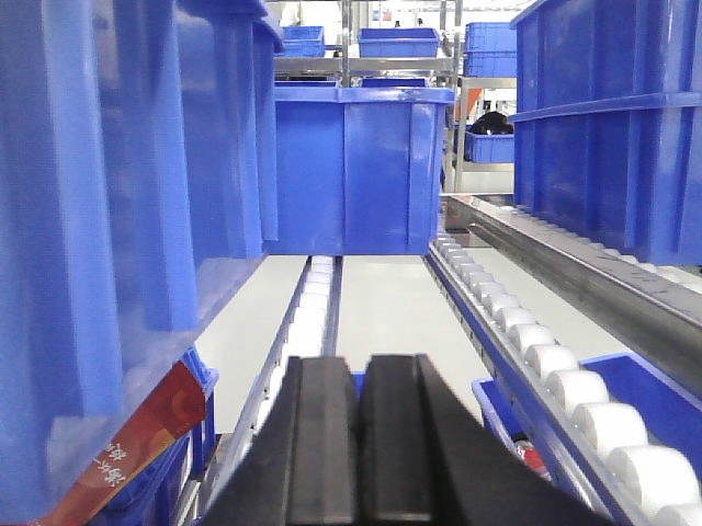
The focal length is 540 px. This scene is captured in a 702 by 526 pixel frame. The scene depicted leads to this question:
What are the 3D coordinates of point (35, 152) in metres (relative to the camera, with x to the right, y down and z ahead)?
(-0.088, -0.026, 0.151)

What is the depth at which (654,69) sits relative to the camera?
21.42 inches

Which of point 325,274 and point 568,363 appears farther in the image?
point 325,274

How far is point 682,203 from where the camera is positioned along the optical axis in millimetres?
556

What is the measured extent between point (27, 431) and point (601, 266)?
1.663ft

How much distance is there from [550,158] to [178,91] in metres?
0.679

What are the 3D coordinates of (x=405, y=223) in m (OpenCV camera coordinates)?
(0.058, -0.024, 0.588)

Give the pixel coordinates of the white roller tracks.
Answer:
(527, 341)

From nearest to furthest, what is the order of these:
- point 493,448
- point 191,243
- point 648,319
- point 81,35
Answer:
point 493,448, point 81,35, point 191,243, point 648,319

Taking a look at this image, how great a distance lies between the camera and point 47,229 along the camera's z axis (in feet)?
0.514

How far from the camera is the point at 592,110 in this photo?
62.7 cm

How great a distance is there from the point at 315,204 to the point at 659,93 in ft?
1.171

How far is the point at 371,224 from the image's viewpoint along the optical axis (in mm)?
587

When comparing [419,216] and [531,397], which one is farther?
[419,216]

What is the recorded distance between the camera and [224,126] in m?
0.323

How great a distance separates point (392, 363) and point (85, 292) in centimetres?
10.6

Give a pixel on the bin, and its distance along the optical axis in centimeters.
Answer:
(100,197), 16.3 centimeters

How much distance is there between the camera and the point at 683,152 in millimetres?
545

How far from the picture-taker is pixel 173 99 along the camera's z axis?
21.9 cm

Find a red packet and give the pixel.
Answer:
[144, 439]
